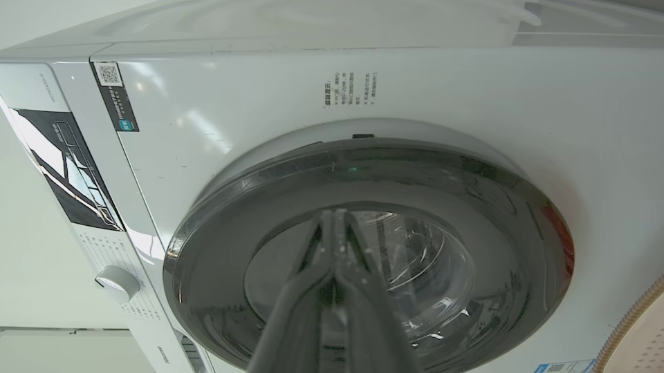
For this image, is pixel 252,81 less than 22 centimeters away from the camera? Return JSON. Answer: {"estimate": false}
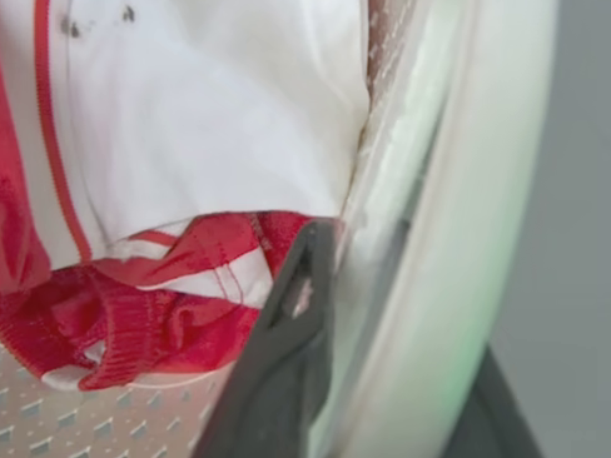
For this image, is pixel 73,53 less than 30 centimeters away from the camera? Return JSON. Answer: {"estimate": true}
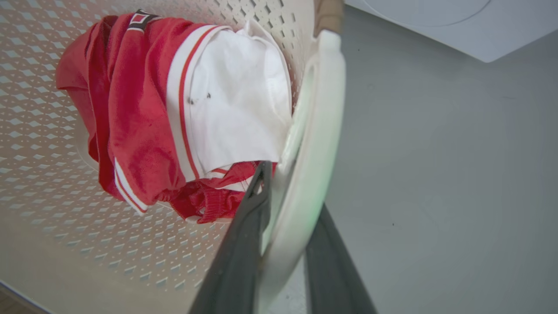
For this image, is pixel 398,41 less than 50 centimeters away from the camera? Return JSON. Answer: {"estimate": true}
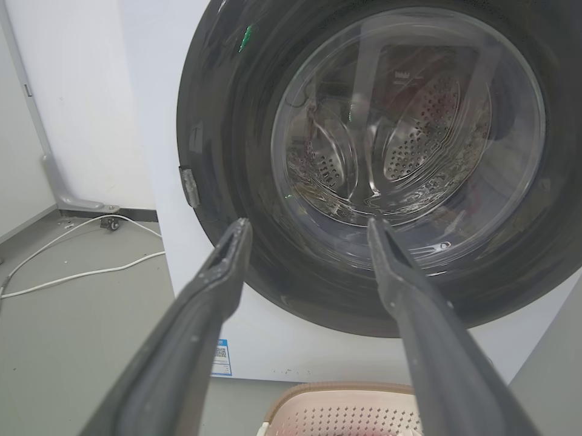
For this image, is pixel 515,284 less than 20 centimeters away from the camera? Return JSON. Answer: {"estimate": false}
